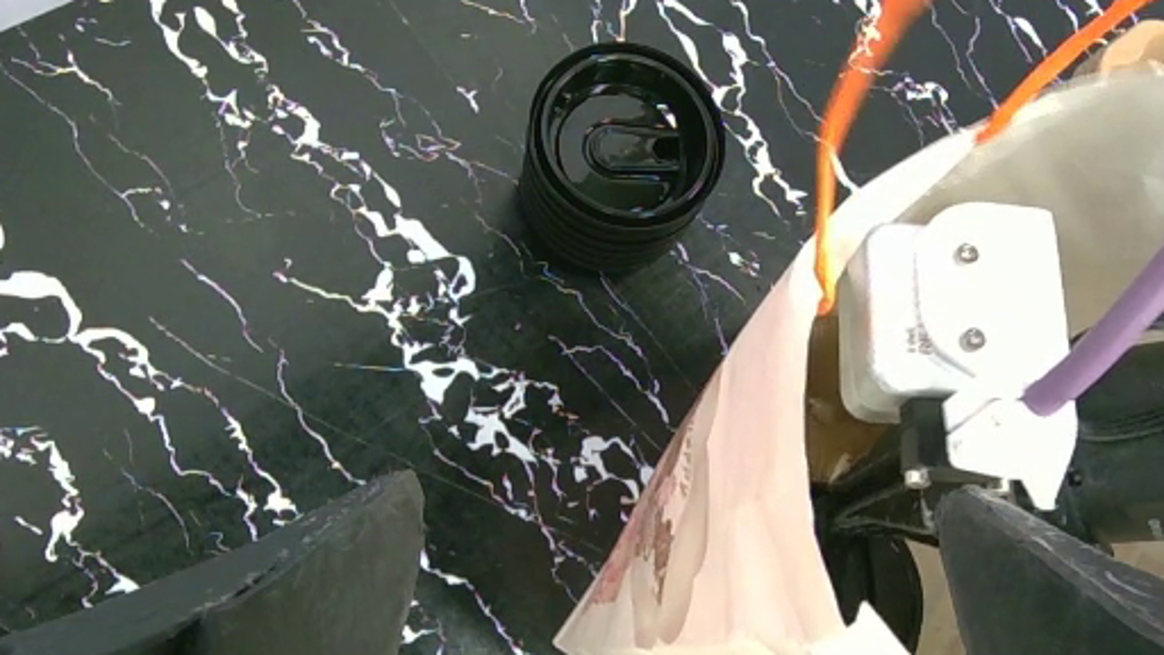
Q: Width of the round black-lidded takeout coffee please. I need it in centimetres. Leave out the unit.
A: 9
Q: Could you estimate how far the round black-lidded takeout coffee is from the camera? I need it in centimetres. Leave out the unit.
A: 42
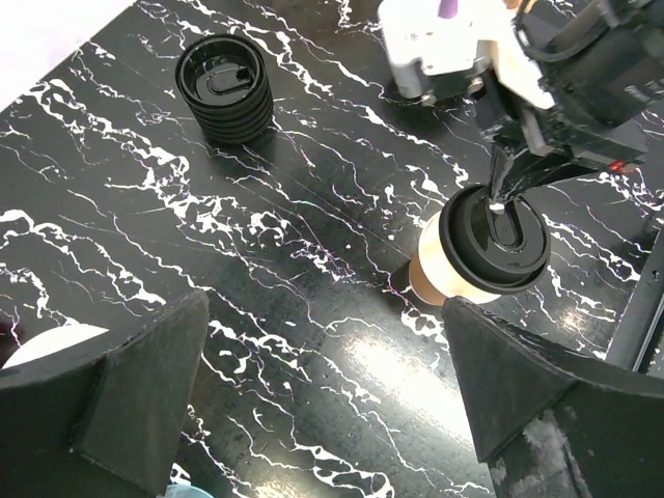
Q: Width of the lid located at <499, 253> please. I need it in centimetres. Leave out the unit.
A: 8
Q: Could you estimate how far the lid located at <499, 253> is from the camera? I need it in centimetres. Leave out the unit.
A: 29
